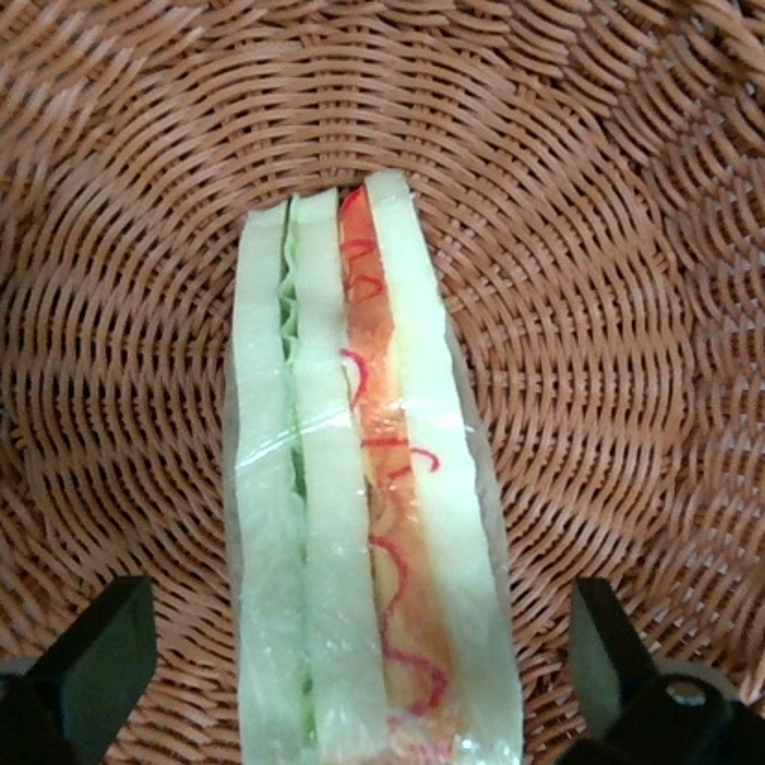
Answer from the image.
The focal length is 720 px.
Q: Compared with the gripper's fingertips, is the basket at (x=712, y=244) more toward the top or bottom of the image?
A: top
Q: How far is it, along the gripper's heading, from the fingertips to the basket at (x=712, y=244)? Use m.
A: 0.059 metres
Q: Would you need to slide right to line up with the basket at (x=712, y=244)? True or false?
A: true
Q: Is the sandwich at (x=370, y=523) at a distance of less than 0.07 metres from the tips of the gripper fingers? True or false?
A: true
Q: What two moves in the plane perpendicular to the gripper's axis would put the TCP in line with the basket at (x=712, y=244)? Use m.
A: 0.098 metres right, then 0.079 metres up
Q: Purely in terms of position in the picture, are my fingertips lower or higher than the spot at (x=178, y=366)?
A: lower
